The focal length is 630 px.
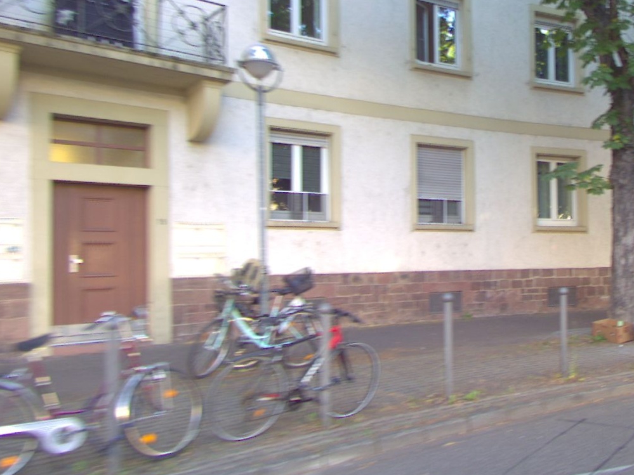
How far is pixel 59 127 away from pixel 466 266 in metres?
7.50

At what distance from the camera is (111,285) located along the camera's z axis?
9.74m

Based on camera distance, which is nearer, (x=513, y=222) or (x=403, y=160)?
(x=403, y=160)

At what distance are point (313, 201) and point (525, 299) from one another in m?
4.94

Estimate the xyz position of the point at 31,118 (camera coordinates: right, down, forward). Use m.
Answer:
(-3.74, -1.52, 9.03)

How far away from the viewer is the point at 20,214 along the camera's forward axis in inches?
351

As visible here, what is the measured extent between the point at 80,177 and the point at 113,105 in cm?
112

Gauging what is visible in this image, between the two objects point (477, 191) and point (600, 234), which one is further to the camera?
point (600, 234)

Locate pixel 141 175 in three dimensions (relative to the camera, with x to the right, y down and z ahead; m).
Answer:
(-2.54, -0.88, 9.75)

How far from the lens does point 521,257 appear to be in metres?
12.9

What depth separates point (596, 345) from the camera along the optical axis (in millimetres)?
8632

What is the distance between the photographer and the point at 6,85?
8.29m

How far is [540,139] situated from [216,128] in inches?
274

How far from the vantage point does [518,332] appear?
33.3 ft

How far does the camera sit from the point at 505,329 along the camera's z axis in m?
10.6

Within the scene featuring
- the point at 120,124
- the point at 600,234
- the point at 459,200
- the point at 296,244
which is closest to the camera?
the point at 120,124

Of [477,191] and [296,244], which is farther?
[477,191]

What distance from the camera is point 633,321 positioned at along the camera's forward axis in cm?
929

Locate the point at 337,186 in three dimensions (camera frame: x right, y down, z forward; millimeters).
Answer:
(401, -874, 11340)

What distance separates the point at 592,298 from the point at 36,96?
11.1 metres

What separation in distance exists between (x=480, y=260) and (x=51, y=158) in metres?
7.82

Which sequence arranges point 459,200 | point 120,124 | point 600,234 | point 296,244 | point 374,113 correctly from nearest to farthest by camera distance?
point 120,124 < point 296,244 < point 374,113 < point 459,200 < point 600,234

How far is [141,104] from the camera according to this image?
9.77 m
